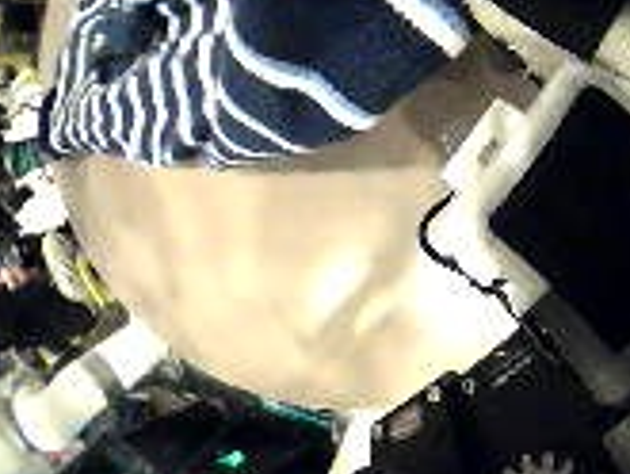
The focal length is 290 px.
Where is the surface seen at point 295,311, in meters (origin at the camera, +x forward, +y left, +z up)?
(0.268, 0.018, -0.069)

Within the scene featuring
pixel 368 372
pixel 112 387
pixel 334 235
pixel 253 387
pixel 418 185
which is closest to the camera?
pixel 418 185

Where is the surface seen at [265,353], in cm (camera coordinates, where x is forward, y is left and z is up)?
(31.1, 5.6, -12.9)

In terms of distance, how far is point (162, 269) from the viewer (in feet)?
1.124

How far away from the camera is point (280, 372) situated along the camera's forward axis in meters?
0.313

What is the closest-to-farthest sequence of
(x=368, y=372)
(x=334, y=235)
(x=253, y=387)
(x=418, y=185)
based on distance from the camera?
(x=418, y=185) < (x=334, y=235) < (x=368, y=372) < (x=253, y=387)

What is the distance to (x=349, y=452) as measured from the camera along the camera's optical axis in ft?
1.096

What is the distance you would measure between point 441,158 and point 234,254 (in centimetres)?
20.1

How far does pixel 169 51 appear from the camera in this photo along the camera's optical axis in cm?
19.0

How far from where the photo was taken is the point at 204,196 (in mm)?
267

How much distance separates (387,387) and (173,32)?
0.369m

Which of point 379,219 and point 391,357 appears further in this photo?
point 391,357

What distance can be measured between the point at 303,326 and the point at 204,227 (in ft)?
0.446

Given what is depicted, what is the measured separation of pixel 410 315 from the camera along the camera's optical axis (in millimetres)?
219

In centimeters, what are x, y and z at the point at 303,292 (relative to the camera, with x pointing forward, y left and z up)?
(25.5, 1.0, -4.9)

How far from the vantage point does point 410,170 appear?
180 mm

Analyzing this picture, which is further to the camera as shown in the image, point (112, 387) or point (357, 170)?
point (112, 387)

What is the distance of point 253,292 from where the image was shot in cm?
28.2

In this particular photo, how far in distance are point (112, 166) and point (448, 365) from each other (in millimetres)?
434

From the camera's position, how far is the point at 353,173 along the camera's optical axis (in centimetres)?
19.8

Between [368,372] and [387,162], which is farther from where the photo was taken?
[368,372]

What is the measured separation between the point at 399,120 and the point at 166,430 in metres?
0.647

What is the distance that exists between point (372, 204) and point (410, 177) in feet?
0.110
